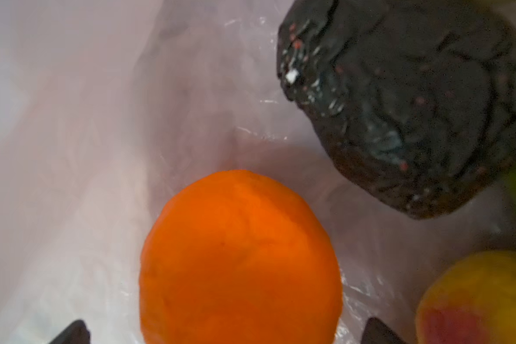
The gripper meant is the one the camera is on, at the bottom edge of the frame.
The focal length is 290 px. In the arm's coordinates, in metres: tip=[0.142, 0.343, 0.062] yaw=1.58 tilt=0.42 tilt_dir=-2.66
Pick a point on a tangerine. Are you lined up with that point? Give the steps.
Tangerine: at (239, 288)
Going straight down, the gripper lands at: (227, 335)
Error right in the picture ≈ 0.004 m
Error up in the picture ≈ 0.017 m
Picture right, in the arm's axes = (cos(yaw), sin(yaw)) = (cos(1.58), sin(1.58)) = (-0.009, 1.000)
Picture up, in the arm's axes = (-sin(yaw), cos(yaw)) = (-1.000, -0.009)
Move = error right * picture right + error up * picture up = 0.004 * (-0.009, 1.000) + 0.017 * (-1.000, -0.009) = (-0.017, 0.004) m
New position = tip + move = (0.142, 0.343) + (-0.017, 0.004) = (0.125, 0.347) m
Length of the move = sqrt((-0.017)^2 + 0.004^2) = 0.017 m
Lined up (within 0.02 m)? 0.017 < 0.02, so yes
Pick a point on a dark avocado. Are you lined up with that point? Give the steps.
Dark avocado: at (410, 90)
Going straight down, the gripper lands at: (227, 335)
Error right in the picture ≈ 0.046 m
Error up in the picture ≈ 0.071 m
Picture right, in the arm's axes = (cos(yaw), sin(yaw)) = (cos(1.58), sin(1.58)) = (-0.009, 1.000)
Picture up, in the arm's axes = (-sin(yaw), cos(yaw)) = (-1.000, -0.009)
Move = error right * picture right + error up * picture up = 0.046 * (-0.009, 1.000) + 0.071 * (-1.000, -0.009) = (-0.071, 0.045) m
New position = tip + move = (0.142, 0.343) + (-0.071, 0.045) = (0.071, 0.388) m
Length of the move = sqrt((-0.071)^2 + 0.045^2) = 0.084 m
Lined up (within 0.02 m)? 0.084 >= 0.02, so no
